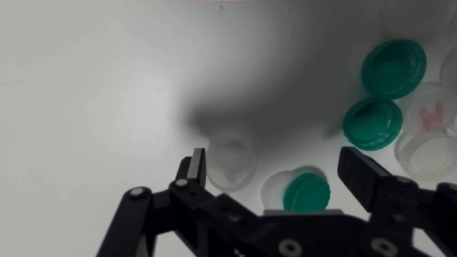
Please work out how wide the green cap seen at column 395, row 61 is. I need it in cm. 4
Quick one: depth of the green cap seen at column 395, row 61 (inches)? 7
